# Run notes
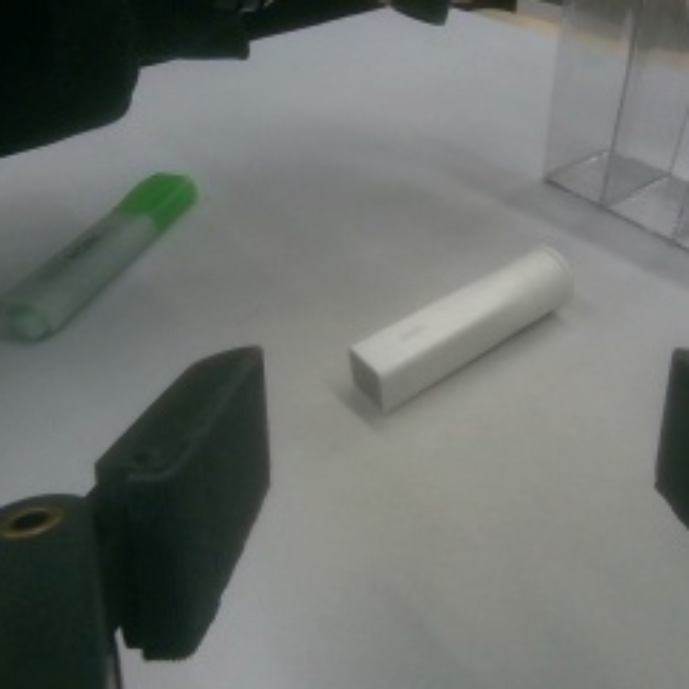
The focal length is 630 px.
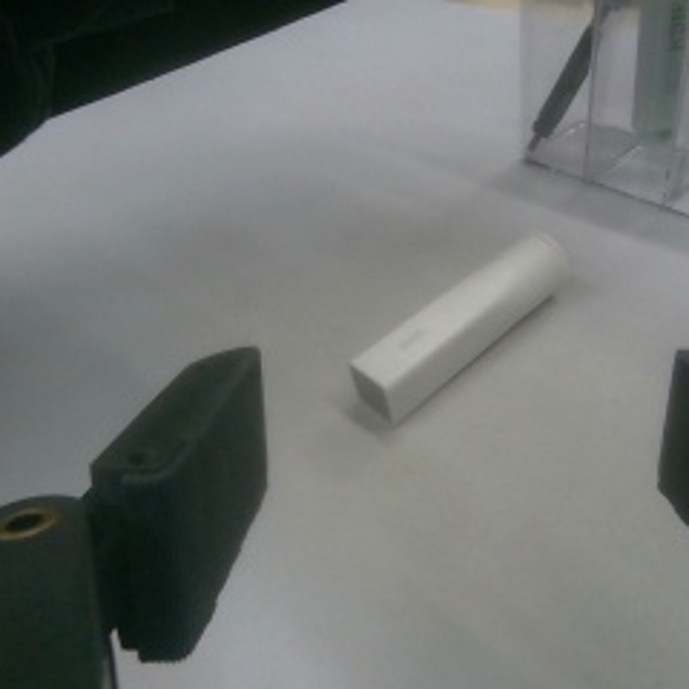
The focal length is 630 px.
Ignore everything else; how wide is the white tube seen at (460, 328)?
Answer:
25 mm
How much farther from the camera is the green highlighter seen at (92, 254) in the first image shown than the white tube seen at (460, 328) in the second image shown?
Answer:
58 mm
